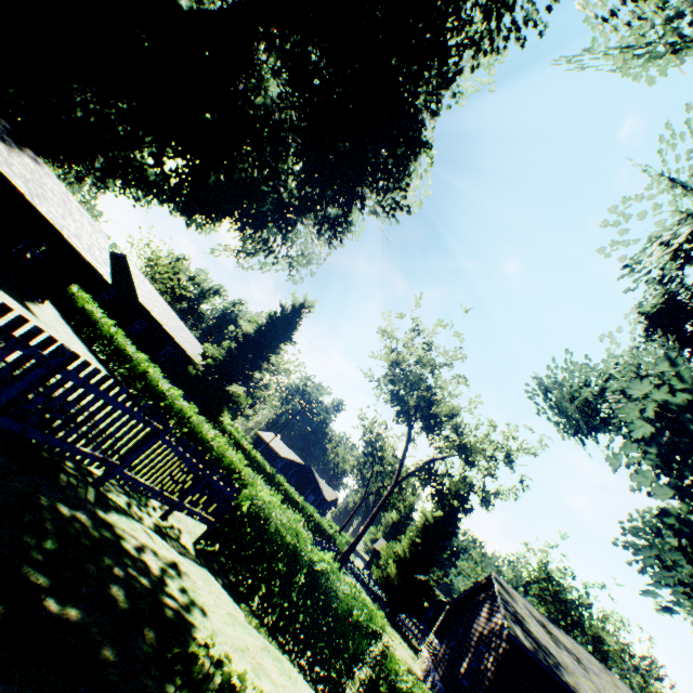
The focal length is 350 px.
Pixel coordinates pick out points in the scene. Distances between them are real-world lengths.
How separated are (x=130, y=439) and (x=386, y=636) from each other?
26012 millimetres

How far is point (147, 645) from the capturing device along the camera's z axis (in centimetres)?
288

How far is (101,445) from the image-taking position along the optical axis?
5316mm

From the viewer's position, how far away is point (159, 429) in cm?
604

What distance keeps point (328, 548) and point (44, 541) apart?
29721 mm

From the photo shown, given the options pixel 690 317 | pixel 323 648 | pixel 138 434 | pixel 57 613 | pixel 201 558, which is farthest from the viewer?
pixel 690 317

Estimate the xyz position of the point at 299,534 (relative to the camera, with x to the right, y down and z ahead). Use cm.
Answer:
(-127, 507, 934)

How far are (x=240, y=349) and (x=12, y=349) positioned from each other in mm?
38029

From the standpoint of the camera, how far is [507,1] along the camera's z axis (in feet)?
35.1

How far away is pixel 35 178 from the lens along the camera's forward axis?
19.2 meters

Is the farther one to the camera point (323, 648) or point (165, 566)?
point (323, 648)

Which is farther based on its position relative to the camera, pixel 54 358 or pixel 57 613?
pixel 54 358

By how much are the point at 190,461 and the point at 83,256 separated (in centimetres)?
1879

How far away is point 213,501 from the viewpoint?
909 cm

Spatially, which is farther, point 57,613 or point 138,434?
point 138,434

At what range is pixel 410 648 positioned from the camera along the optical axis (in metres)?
28.5

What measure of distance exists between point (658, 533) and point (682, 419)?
3994mm

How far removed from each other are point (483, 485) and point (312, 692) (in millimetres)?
24980

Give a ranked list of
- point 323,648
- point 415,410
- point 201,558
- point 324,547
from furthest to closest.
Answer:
point 415,410
point 324,547
point 201,558
point 323,648

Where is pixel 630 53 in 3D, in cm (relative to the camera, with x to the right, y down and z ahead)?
(807, -832, 984)

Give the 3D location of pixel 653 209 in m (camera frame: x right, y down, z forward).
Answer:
(10.65, -4.75, 12.02)

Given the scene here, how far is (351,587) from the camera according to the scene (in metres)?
9.52

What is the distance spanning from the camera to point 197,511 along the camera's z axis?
862 cm
